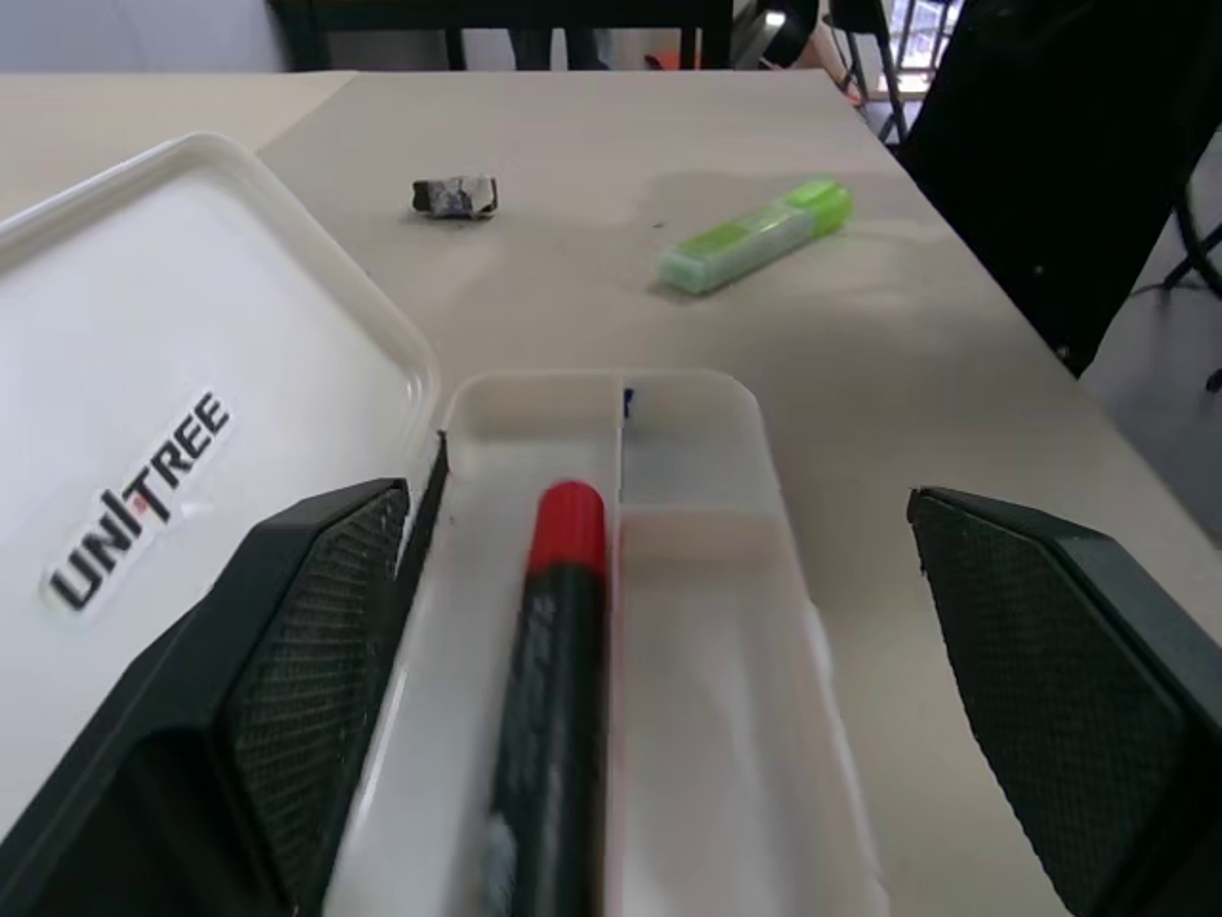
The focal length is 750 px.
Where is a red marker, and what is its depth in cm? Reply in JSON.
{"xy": [541, 870], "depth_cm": 10.1}
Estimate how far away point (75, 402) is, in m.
0.113
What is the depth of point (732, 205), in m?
0.356
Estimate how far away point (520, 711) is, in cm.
12.2
